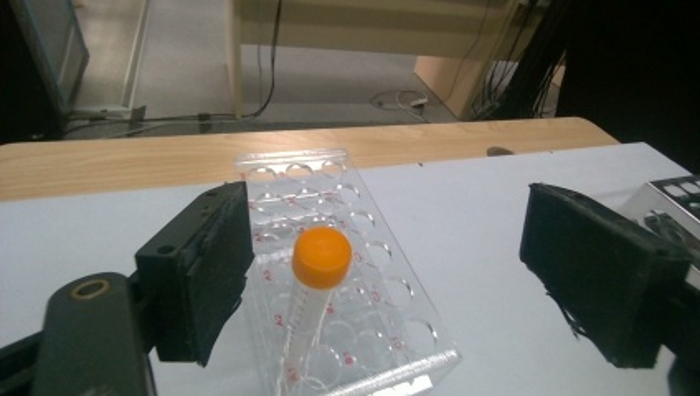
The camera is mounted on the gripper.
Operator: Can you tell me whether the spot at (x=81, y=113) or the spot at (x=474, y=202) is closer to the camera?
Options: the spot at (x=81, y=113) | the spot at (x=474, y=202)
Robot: the spot at (x=474, y=202)
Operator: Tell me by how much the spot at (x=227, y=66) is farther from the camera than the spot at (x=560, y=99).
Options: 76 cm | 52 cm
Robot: 52 cm
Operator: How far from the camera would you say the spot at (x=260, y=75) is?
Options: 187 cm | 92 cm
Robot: 187 cm
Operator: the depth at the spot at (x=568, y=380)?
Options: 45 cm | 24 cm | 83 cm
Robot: 24 cm
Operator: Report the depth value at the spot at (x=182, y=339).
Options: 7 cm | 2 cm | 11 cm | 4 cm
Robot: 7 cm
